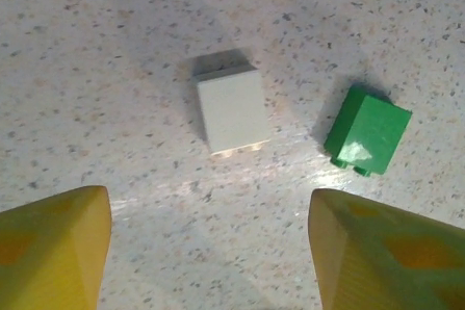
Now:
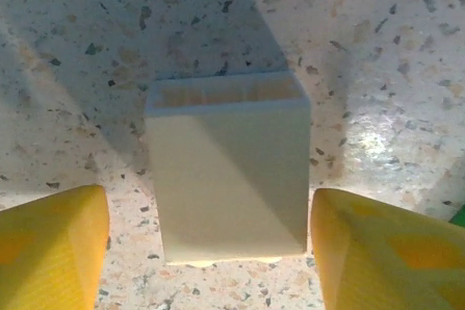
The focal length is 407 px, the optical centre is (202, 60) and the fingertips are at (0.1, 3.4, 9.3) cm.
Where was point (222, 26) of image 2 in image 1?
[218, 48]
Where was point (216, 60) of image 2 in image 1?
[218, 63]
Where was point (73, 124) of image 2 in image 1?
[158, 102]
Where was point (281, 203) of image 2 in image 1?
[255, 116]
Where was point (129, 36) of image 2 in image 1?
[181, 57]
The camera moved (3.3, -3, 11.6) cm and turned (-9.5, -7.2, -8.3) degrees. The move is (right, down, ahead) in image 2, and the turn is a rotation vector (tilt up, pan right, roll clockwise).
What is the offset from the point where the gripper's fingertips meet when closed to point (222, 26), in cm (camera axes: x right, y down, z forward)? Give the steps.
Match in image 1: (218, 48)
Lens distortion: small
With the camera's turn undone = (218, 48) rotated by (9.5, 7.2, 8.3) degrees = (277, -15)
Shift in x = 277 - 222 = 55 px
Pixels from centre = 277 - 202 = 75 px
Depth = (focal length · move right - pixels from centre · move ahead) / shift = (407 · 3.3 - 75 · 11.6) / 55 = (1343.1 - 870) / 55 = 473.1 / 55 = 8.6 cm
Right of the camera = (x - centre x) · depth / focal length = (222 - 202) · 8.6 / 407 = 0.4 cm
Down from the camera = (y - centre y) · depth / focal length = (26 - 60) · 8.6 / 407 = -0.7 cm
Offset = (right, down, depth) - fingertips = (0.4, -0.7, 8.6) - (0.1, 3.4, 9.3) = (0.3, -4.1, -0.7) cm
Between the fingers? no
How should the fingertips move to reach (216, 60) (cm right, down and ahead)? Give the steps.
Match in image 1: (218, 63)
Lens distortion: small
With the camera's turn undone = (218, 63) rotated by (9.5, 7.2, 8.3) degrees = (275, 1)
Shift in x = 275 - 216 = 59 px
Pixels from centre = 275 - 202 = 73 px
Depth = (focal length · move right - pixels from centre · move ahead) / shift = (407 · 3.3 - 73 · 11.6) / 59 = (1343.1 - 846.8) / 59 = 496.3 / 59 = 8.4 cm
Right of the camera = (x - centre x) · depth / focal length = (216 - 202) · 8.4 / 407 = 0.3 cm
Down from the camera = (y - centre y) · depth / focal length = (60 - 60) · 8.4 / 407 = 0.0 cm
Offset = (right, down, depth) - fingertips = (0.3, 0.0, 8.4) - (0.1, 3.4, 9.3) = (0.2, -3.4, -0.9) cm
Between the fingers? no
